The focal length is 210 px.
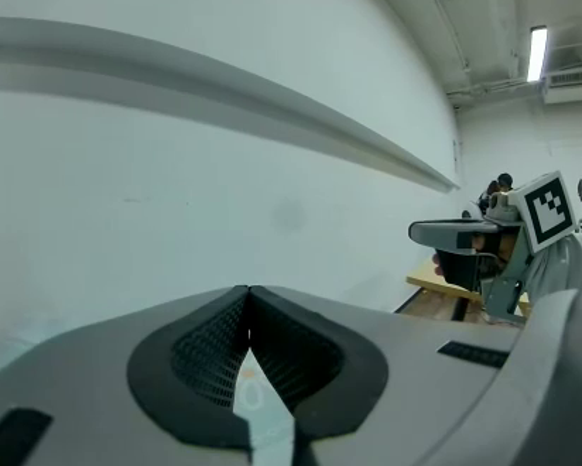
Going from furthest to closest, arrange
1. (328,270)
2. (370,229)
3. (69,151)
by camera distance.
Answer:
(370,229), (328,270), (69,151)

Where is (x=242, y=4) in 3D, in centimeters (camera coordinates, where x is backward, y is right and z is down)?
(-44.5, -12.3, -75.4)

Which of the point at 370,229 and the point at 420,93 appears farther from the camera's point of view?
the point at 420,93

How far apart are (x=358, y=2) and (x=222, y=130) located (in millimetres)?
1445

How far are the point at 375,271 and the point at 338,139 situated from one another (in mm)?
998

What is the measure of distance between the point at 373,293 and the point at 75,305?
1.744m

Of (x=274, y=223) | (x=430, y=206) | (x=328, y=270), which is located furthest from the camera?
(x=430, y=206)

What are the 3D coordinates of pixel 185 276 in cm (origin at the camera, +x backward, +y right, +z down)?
(-67.1, -34.6, 15.8)

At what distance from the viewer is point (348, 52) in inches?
34.08

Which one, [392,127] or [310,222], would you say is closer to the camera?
[310,222]

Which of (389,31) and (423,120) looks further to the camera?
(423,120)

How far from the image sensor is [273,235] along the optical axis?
89.4 cm

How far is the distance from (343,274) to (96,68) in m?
1.488

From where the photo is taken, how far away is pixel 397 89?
131.1 centimetres

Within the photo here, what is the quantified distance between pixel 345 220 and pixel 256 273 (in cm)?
61.9

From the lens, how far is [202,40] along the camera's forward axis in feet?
1.308

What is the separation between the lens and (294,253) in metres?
0.996

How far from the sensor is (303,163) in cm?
94.2

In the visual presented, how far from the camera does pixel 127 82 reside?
40.7 centimetres

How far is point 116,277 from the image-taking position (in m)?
0.518

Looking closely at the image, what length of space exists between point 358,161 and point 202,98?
97.6 cm

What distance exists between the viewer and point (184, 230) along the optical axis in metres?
0.640

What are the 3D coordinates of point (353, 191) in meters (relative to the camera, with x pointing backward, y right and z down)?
(-1.253, 0.376, -0.236)
